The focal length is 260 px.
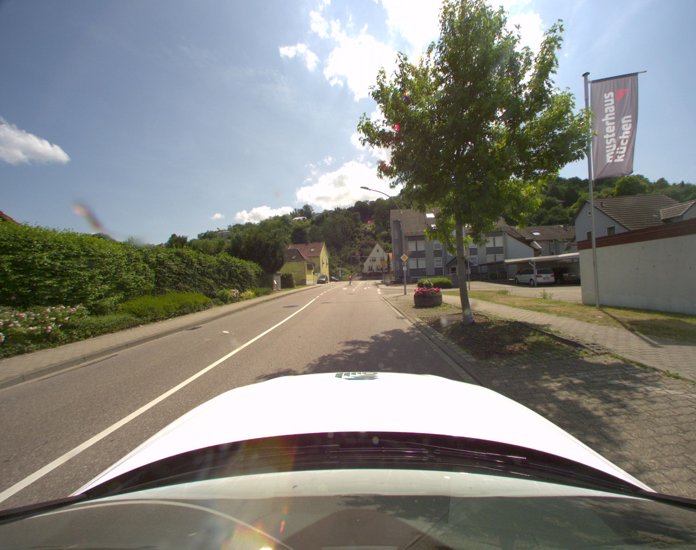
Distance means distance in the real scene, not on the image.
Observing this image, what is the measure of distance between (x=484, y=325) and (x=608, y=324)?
102 inches

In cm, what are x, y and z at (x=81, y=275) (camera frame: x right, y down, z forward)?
(-820, 6, 786)

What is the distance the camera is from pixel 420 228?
132 feet

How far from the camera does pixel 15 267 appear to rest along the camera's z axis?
6451 mm

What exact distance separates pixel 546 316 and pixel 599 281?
3.54m

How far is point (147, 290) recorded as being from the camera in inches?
430

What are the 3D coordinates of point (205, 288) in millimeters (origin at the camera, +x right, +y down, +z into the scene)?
(-8684, 845, 15318)

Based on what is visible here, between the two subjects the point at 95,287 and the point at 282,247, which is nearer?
the point at 95,287

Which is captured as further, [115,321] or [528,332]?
[115,321]

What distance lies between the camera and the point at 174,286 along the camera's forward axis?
12939mm

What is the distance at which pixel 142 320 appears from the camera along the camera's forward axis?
8.98 metres

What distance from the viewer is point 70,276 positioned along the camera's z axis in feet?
25.0

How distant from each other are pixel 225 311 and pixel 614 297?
1530cm

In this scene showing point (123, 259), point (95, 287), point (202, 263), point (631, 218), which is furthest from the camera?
point (631, 218)

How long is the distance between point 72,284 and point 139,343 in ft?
9.94

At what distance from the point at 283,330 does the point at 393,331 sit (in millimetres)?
3101

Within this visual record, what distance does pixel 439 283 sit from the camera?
25688 millimetres

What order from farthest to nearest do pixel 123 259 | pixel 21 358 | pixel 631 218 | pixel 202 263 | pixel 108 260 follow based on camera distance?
pixel 631 218 → pixel 202 263 → pixel 123 259 → pixel 108 260 → pixel 21 358

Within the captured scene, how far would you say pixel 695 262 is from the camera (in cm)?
629

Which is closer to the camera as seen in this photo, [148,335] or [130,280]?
[148,335]

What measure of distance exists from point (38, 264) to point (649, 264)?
16.5 meters

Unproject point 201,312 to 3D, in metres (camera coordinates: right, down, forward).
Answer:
(-7.26, 1.84, 12.47)

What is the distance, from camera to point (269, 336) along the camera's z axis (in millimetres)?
6640
